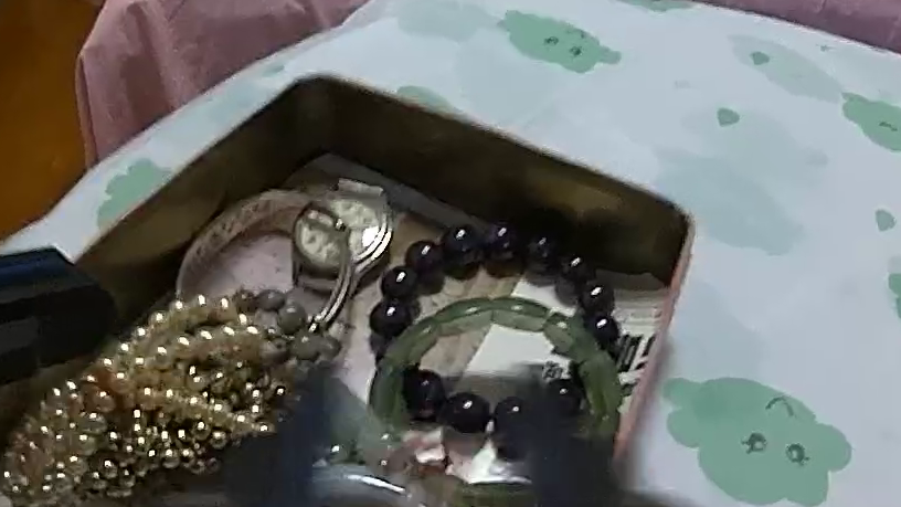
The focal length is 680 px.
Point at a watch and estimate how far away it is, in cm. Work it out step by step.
Pixel: (359, 203)
Edge pixels: (292, 238), (393, 229)
Apparent span = √((393 - 292)² + (238 - 229)²) = 101 px
Actual span ≈ 3.6 cm
Distance = focal length · actual span / apparent span = 680 · 3.6 / 101 = 24.2 cm
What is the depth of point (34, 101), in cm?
143.2
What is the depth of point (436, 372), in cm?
20.4
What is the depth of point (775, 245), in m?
0.242
